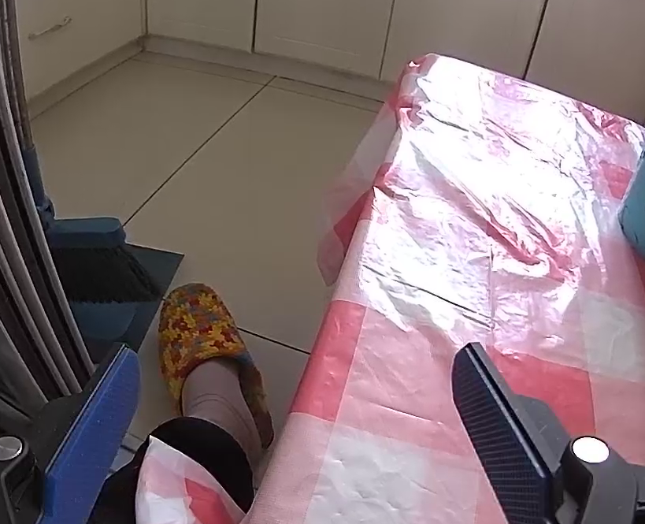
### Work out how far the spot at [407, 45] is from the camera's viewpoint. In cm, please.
115.1

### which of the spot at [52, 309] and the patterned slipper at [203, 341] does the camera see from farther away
patterned slipper at [203, 341]

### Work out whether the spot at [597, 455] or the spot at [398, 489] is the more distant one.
spot at [398, 489]

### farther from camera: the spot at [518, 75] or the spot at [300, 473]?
spot at [518, 75]

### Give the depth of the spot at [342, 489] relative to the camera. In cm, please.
14.6

